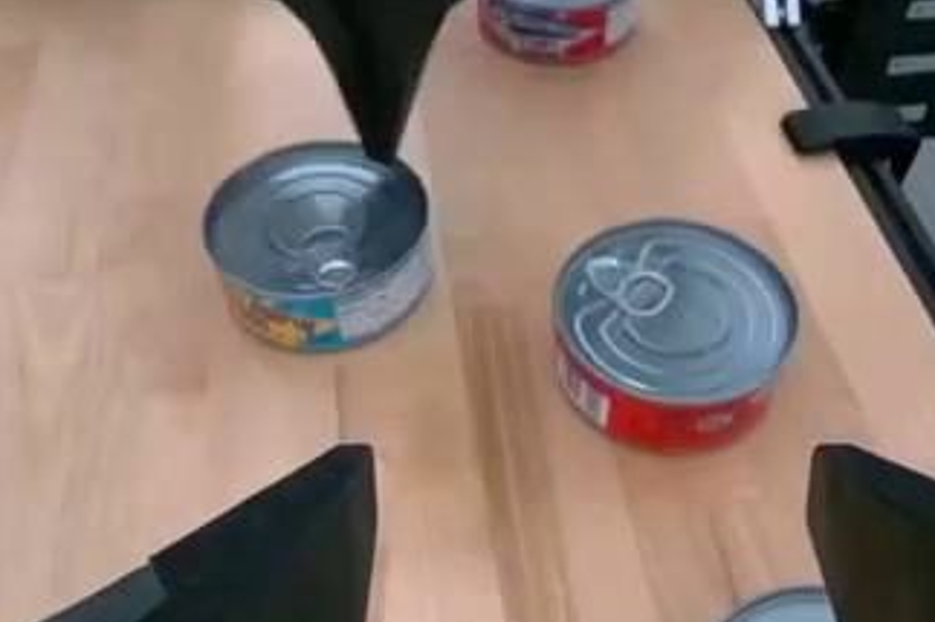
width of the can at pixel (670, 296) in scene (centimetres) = 8.0
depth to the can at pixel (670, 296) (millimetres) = 333
